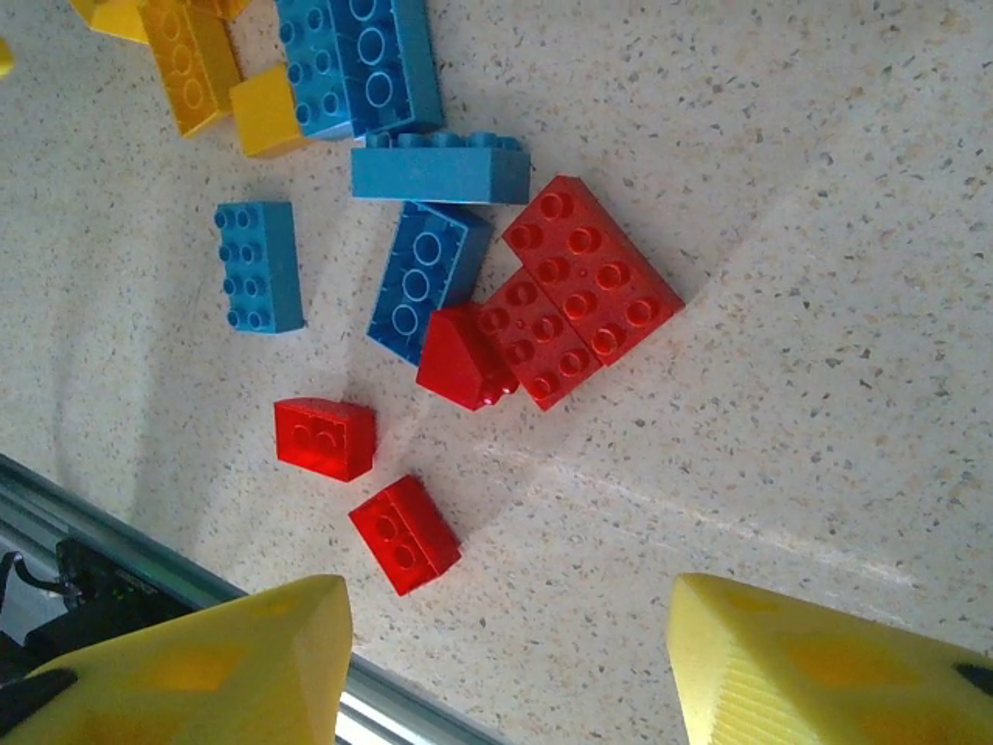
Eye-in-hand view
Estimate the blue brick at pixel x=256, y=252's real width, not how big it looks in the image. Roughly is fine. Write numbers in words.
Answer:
Four centimetres.
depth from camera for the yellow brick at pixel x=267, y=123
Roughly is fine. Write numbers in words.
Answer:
Twenty-seven centimetres.
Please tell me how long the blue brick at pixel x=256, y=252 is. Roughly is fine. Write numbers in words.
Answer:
Six centimetres.
